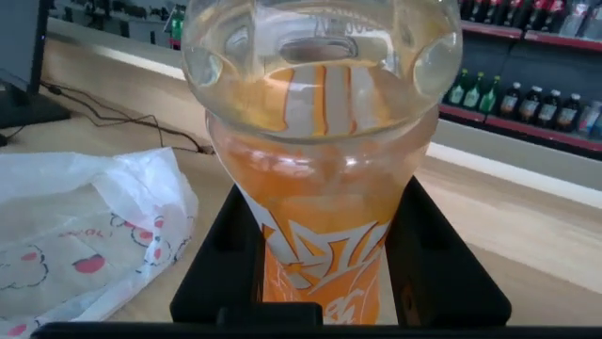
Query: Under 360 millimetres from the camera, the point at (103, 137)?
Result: no
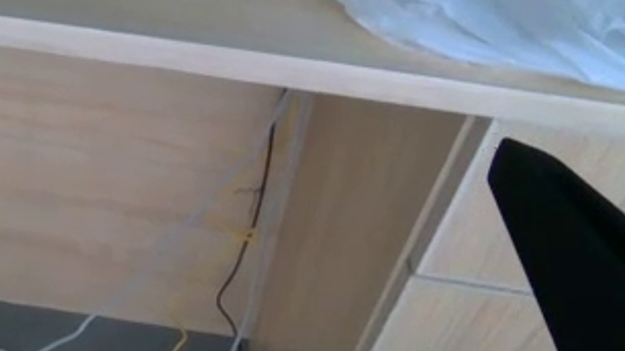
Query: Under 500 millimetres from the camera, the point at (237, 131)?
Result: no
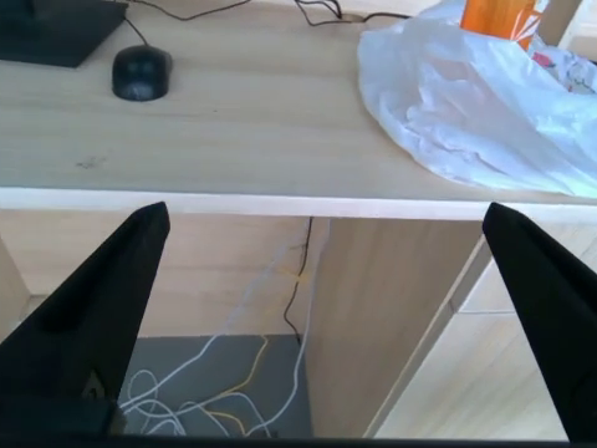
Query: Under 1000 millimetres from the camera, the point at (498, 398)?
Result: yes
